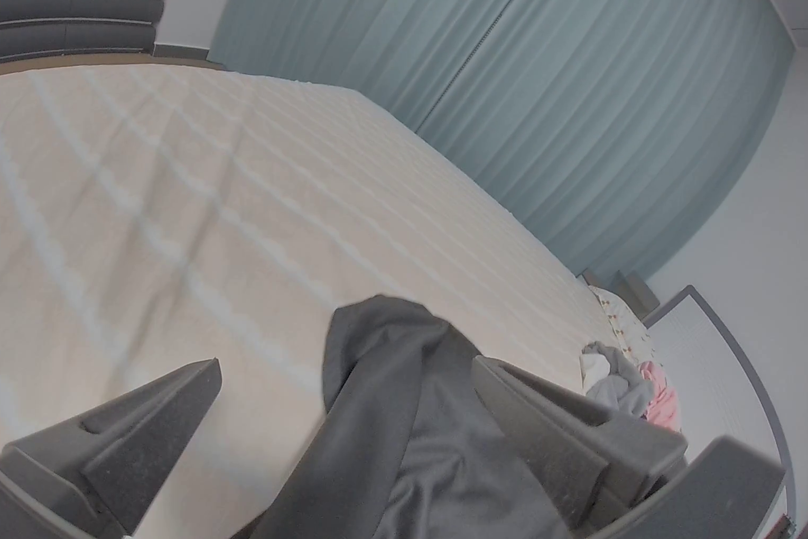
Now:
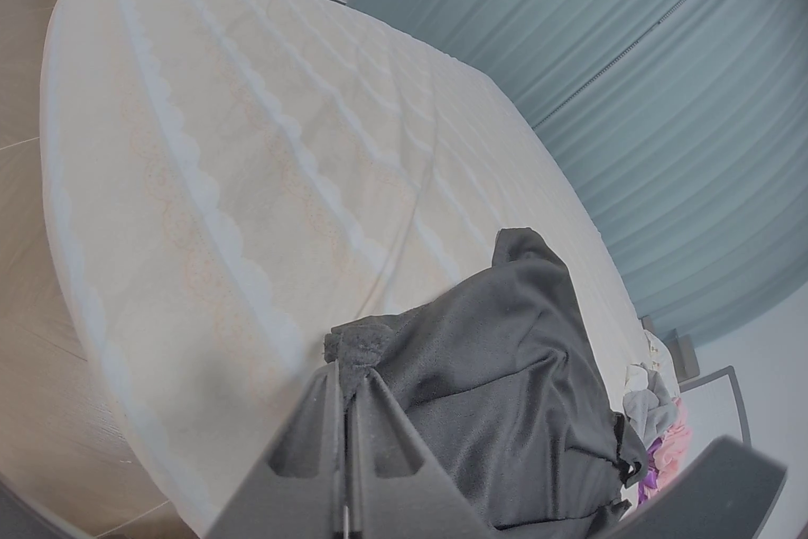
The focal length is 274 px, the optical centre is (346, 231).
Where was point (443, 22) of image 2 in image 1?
[306, 45]
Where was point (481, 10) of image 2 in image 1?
[341, 24]
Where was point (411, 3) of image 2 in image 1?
[272, 34]
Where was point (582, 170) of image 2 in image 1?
[477, 155]
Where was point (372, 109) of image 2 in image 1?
[93, 220]
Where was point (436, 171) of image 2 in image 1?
[192, 278]
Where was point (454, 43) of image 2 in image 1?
[321, 63]
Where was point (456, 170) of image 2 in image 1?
[241, 255]
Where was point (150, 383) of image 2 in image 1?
out of view
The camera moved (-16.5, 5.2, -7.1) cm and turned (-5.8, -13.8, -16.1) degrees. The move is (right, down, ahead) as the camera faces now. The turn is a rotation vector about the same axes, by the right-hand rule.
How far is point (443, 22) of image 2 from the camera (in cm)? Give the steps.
Same point in image 1: (306, 45)
Lens distortion: too large to triangulate
Estimated depth: about 137.4 cm
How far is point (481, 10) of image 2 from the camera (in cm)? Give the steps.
Same point in image 1: (341, 24)
Lens distortion: too large to triangulate
Estimated depth: about 120.1 cm
